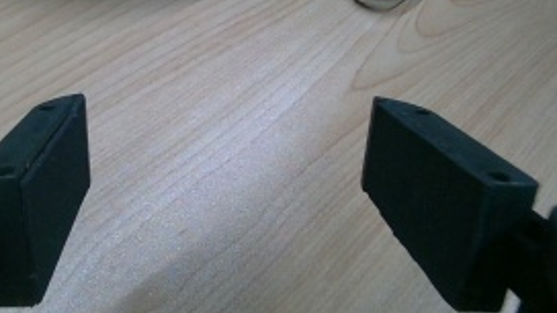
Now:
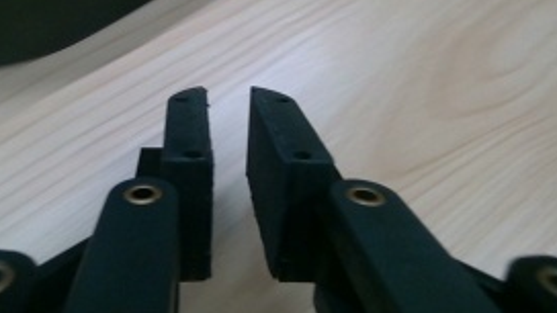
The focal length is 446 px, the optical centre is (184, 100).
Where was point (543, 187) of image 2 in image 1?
[525, 39]
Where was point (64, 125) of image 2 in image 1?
[203, 22]
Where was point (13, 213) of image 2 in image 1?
[182, 67]
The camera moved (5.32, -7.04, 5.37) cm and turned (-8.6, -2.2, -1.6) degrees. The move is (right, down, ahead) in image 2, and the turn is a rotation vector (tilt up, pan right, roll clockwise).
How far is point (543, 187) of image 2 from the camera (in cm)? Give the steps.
In image 1: (525, 39)
Lens distortion: small
Without the rotation = (525, 39) rotated by (8.6, 2.2, 1.6) degrees = (567, -24)
Disparity in y = -24 - 187 = -211 px
Pixels from centre = -24 - 100 = -124 px
Depth = (focal length · move down - pixels from centre · move ahead) / disparity = (446 · (-7.04) - (-124) · 5.37) / (-211) = (-3139.84 - (-665.88)) / (-211) = -2473.96 / (-211) = 11.7 cm
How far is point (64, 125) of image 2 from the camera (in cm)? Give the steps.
In image 1: (203, 22)
Lens distortion: small
Without the rotation = (203, 22) rotated by (8.6, 2.2, 1.6) degrees = (225, -49)
Disparity in y = -49 - 125 = -174 px
Pixels from centre = -49 - 100 = -149 px
Depth = (focal length · move down - pixels from centre · move ahead) / disparity = (446 · (-7.04) - (-149) · 5.37) / (-174) = (-3139.84 - (-800.13)) / (-174) = -2339.71 / (-174) = 13.4 cm
